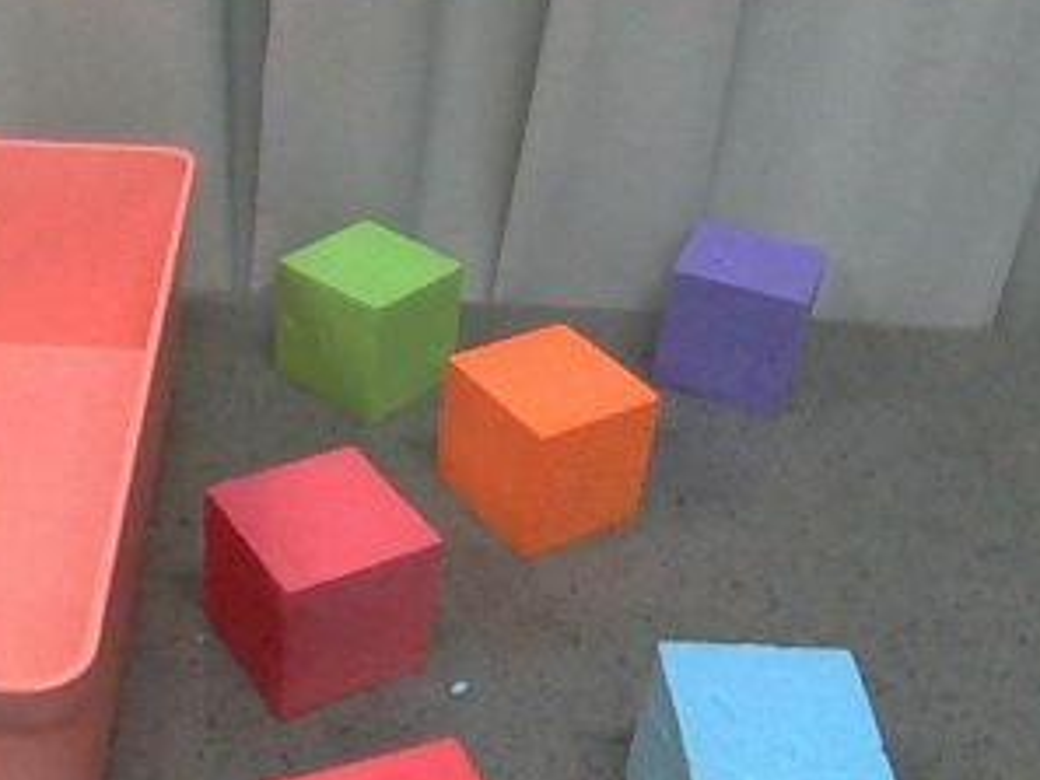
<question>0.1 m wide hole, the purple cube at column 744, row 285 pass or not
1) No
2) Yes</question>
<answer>2)</answer>
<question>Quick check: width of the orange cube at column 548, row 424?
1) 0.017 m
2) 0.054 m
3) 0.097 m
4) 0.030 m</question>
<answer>3)</answer>
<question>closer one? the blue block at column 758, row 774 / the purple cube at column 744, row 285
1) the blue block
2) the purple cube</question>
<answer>1)</answer>
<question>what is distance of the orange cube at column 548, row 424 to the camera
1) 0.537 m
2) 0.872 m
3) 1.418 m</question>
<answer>1)</answer>
